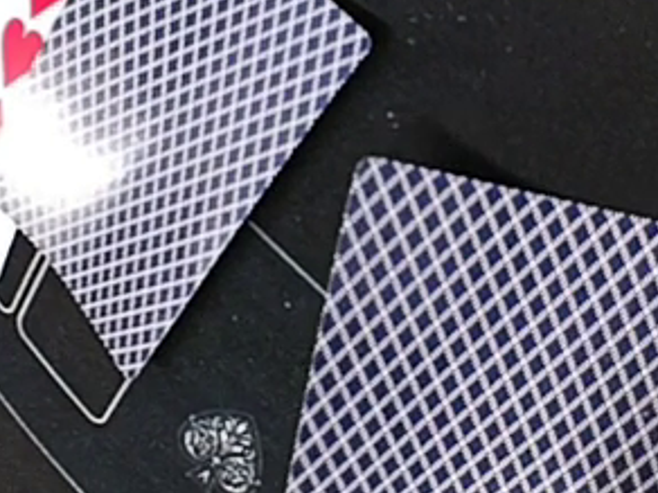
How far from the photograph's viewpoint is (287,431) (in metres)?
0.14

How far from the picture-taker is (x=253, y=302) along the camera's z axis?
14.4cm

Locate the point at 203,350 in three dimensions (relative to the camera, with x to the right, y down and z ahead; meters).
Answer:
(-0.025, 0.021, 0.151)

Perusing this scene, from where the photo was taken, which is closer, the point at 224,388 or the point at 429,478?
the point at 429,478

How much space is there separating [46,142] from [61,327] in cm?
4.1

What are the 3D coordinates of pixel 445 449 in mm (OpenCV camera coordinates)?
(19, 34, 124)

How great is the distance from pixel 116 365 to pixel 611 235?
0.11m

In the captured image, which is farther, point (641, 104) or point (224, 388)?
point (224, 388)

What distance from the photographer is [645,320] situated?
11.1cm

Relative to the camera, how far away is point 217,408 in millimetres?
152

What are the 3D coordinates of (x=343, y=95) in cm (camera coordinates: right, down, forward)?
(0.2, -2.6, 13.0)

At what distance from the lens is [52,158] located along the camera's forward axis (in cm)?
15.9

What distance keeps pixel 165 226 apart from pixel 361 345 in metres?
0.05

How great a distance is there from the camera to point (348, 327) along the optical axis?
5.12 inches

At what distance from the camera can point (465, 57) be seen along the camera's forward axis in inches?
4.71

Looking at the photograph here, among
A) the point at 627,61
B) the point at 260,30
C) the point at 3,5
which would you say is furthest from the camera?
the point at 3,5

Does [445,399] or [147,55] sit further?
[147,55]

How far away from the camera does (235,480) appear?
0.15 m

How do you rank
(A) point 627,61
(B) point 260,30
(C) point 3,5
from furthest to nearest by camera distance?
(C) point 3,5, (B) point 260,30, (A) point 627,61

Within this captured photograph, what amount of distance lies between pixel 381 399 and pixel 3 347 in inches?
4.05

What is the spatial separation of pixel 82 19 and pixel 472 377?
104 millimetres

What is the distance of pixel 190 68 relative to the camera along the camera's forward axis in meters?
0.14

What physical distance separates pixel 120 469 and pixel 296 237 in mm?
74
